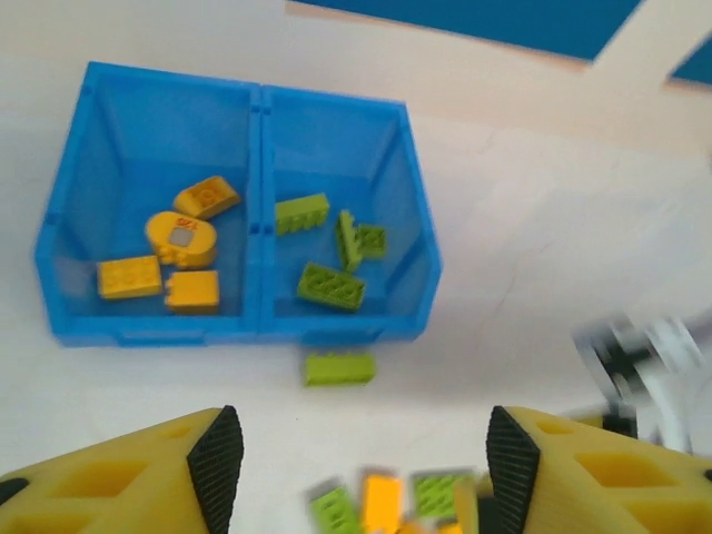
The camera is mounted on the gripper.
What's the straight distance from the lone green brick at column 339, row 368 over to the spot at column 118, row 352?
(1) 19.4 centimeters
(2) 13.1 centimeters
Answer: 1
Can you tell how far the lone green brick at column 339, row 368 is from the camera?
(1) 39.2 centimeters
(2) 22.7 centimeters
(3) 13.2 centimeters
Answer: 1
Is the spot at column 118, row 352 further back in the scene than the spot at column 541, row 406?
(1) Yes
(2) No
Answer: 2
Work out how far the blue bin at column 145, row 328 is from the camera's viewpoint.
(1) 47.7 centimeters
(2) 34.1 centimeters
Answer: 2
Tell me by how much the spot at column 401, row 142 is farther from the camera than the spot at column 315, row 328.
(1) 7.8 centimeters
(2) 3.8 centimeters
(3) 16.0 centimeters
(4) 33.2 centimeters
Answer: 1
